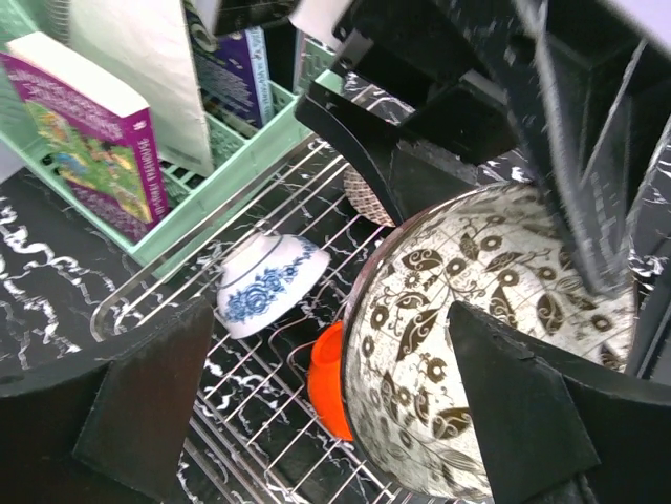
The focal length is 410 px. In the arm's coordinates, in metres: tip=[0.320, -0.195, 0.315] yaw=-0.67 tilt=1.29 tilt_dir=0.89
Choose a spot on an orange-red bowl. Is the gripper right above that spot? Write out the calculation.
Orange-red bowl: pixel (325, 394)
Spot straight below the gripper: (326, 382)
Offset right in the picture ≈ -0.001 m
Offset up in the picture ≈ -0.008 m
Picture right, in the arm's axes = (cos(yaw), sin(yaw)) = (cos(-0.67), sin(-0.67)) = (0.784, -0.621)
Picture up, in the arm's axes = (-sin(yaw), cos(yaw)) = (0.621, 0.784)
Move = offset right * picture right + offset up * picture up = -0.001 * (0.784, -0.621) + (-0.008) * (0.621, 0.784) = (-0.006, -0.006) m
New position = tip + move = (0.320, -0.195) + (-0.006, -0.006) = (0.314, -0.201) m
Length of the move = sqrt((-0.006)^2 + (-0.006)^2) = 0.008 m
Lined up (within 0.02 m)? 0.008 < 0.02, so yes
